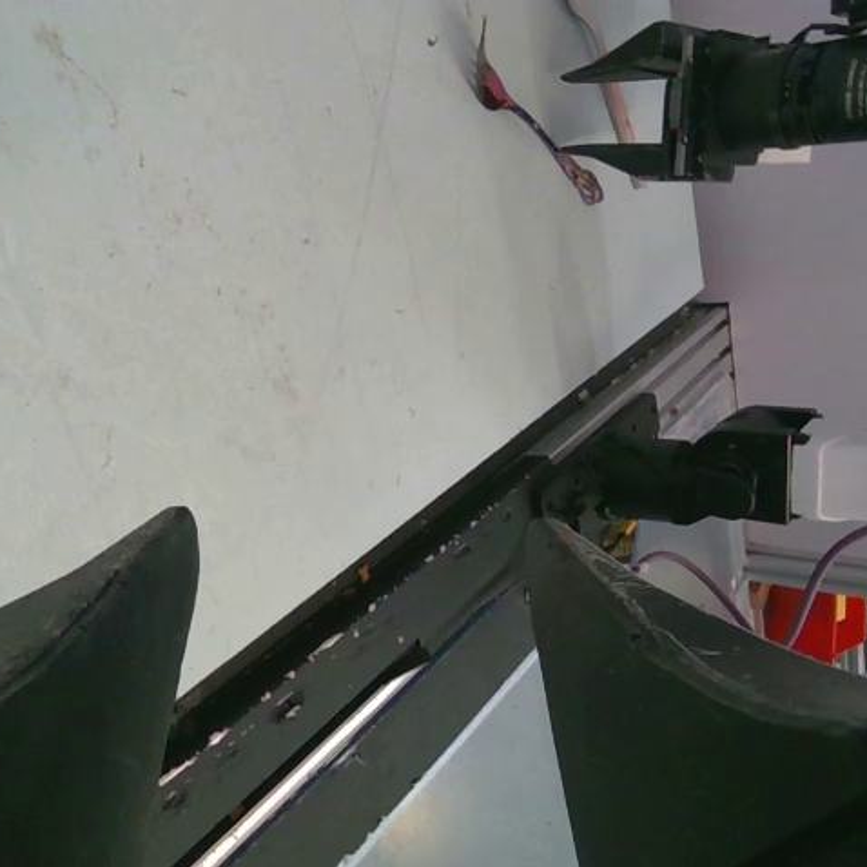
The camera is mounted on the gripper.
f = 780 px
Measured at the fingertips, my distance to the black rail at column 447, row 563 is 338mm.
